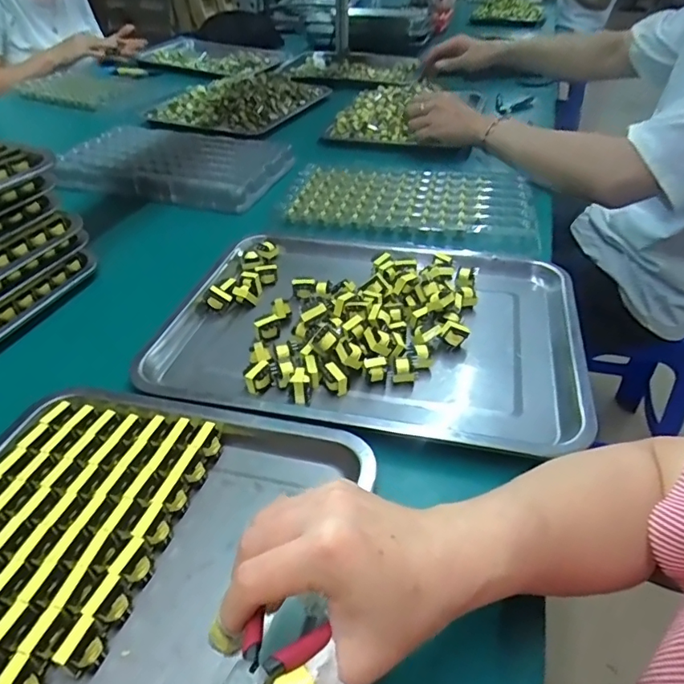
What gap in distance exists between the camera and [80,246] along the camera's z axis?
1.985ft

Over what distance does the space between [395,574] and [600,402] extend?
4.700 feet

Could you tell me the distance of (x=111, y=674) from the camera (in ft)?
0.943

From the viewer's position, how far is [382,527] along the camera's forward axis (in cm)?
23.0

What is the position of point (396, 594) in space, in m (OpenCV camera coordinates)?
(0.023, 0.105, 0.213)

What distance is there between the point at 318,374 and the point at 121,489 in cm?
17.8

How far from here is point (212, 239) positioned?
68.0cm

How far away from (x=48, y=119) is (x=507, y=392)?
1.236m

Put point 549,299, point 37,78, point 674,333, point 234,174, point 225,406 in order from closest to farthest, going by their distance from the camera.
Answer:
point 225,406 → point 549,299 → point 234,174 → point 674,333 → point 37,78

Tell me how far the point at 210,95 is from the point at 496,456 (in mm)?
966

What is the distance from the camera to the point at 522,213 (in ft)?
2.206

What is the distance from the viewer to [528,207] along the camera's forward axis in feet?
2.233

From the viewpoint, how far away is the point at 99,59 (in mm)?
1365

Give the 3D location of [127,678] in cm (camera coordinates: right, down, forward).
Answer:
(-11.9, 18.6, 28.5)

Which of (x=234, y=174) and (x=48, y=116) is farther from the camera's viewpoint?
(x=48, y=116)

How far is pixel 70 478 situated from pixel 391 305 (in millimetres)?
316

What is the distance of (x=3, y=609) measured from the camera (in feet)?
0.979

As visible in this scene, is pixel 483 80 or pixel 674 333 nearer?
pixel 674 333

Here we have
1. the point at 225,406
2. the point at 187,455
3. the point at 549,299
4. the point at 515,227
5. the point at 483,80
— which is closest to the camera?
the point at 187,455

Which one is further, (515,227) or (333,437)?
(515,227)

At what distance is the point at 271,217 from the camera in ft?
2.298

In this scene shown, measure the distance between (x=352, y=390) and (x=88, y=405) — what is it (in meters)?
0.216

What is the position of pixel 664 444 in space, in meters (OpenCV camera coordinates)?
(0.209, 0.066, 0.333)
